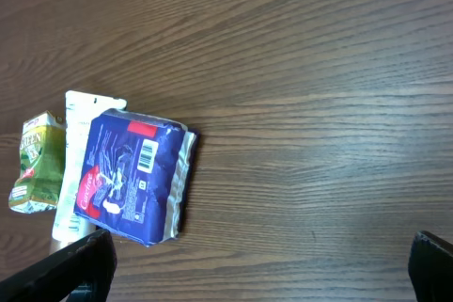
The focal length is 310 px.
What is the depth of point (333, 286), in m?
0.29
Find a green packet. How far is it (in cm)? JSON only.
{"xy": [36, 189], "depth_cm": 38.8}
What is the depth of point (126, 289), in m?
0.38
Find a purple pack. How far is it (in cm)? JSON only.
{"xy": [141, 146], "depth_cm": 31.9}
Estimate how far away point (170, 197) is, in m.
0.33
